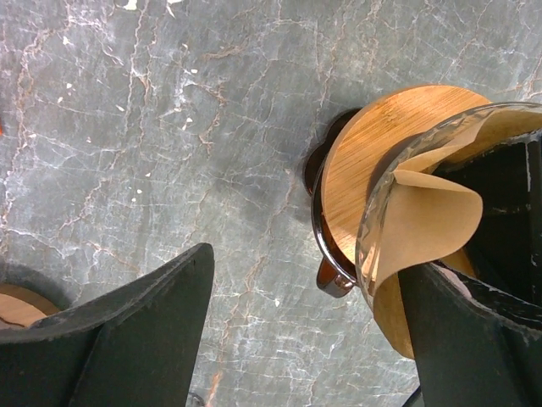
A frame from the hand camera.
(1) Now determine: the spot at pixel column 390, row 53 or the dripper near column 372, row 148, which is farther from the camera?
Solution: spot at pixel column 390, row 53
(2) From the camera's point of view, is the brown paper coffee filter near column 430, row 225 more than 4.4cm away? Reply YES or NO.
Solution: YES
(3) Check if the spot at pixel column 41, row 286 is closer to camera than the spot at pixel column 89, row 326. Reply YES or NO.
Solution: NO
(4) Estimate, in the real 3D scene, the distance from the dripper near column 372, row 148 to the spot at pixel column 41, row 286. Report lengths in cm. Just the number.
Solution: 25.7
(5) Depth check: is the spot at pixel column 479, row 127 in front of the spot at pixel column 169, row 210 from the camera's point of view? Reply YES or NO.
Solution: YES
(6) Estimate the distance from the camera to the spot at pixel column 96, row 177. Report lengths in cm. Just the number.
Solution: 26.0
